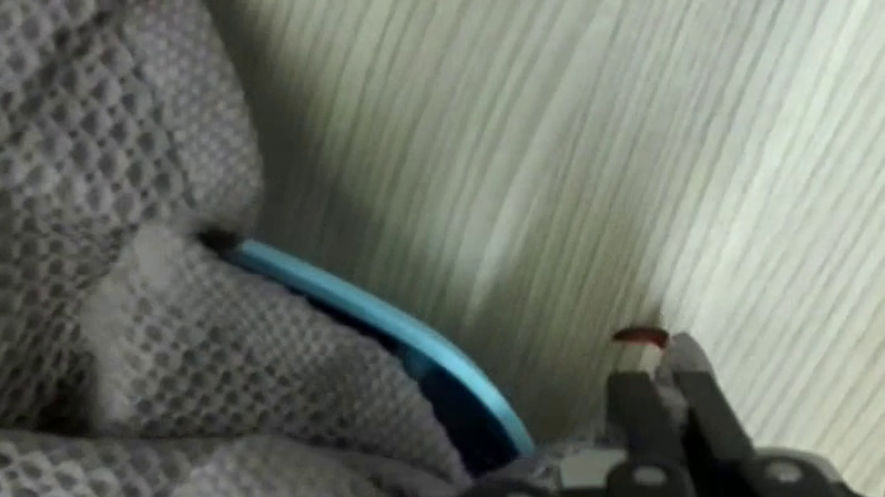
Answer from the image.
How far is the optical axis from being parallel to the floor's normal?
20°
